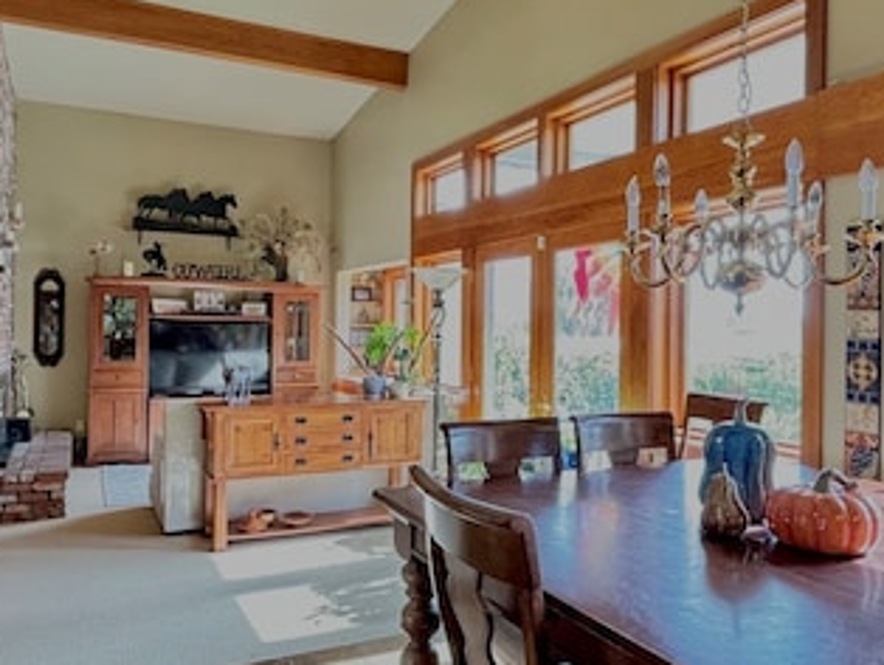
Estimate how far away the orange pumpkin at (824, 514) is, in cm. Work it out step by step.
Opposite edges: (764, 518), (883, 518)
True size ≈ 28.9 cm
Size in pixels = 883 − 764 = 119 px
Focal length ≈ 740 px
Distance from the camera = focal length × true size ÷ size in pixels = 740 × 28.9 ÷ 119 = 179.7 cm
